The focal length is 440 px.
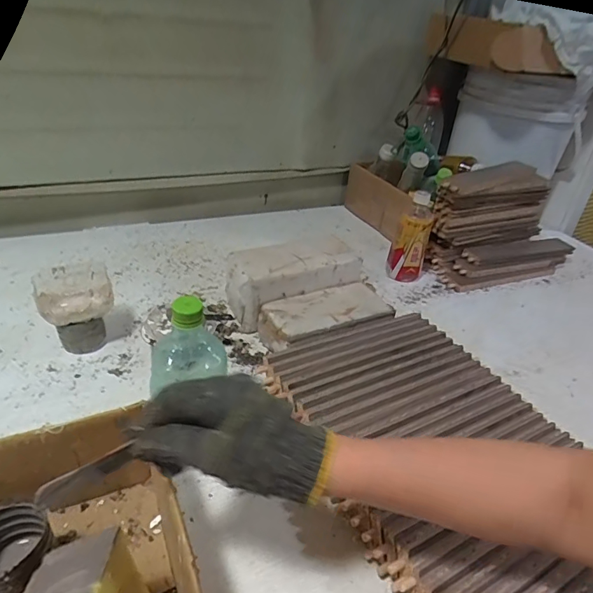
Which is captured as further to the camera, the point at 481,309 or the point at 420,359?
the point at 481,309

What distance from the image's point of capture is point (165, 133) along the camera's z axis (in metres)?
1.03

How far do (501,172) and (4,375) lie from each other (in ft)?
3.50

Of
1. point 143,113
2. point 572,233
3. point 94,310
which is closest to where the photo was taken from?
point 94,310

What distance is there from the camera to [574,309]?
0.96m

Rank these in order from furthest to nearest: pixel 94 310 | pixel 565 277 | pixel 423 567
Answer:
pixel 565 277 → pixel 94 310 → pixel 423 567

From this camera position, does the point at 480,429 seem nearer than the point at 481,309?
Yes

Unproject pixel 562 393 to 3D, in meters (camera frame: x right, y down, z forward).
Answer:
(0.432, 0.157, 0.717)

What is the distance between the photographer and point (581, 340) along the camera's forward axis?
33.84 inches

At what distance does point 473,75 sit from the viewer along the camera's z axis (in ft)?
3.85

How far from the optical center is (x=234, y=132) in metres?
1.08

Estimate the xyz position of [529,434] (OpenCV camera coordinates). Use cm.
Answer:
(29.4, 17.5, 55.9)

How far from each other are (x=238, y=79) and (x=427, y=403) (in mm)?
770

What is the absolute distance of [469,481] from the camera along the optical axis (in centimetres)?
32.3

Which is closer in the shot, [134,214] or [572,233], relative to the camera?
[134,214]

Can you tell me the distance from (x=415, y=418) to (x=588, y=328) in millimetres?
570

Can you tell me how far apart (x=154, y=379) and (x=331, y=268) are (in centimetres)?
38.7

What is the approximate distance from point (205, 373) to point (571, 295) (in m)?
0.91

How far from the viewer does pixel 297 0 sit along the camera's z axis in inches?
32.15

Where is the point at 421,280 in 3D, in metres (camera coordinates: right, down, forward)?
(0.274, -0.034, 0.971)

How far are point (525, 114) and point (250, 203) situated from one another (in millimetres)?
733

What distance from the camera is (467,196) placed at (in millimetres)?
954

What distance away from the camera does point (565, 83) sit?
1.03 meters
